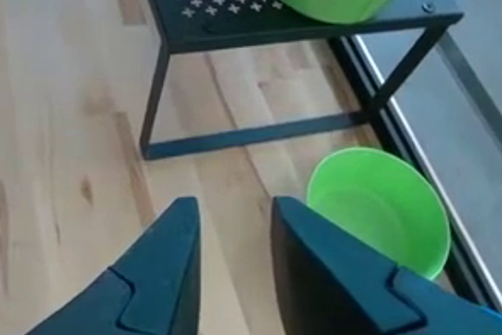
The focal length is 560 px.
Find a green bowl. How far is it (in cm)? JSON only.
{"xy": [370, 193], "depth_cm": 48.0}
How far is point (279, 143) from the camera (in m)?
0.501
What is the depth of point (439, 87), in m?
1.783
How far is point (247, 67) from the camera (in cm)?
54.0
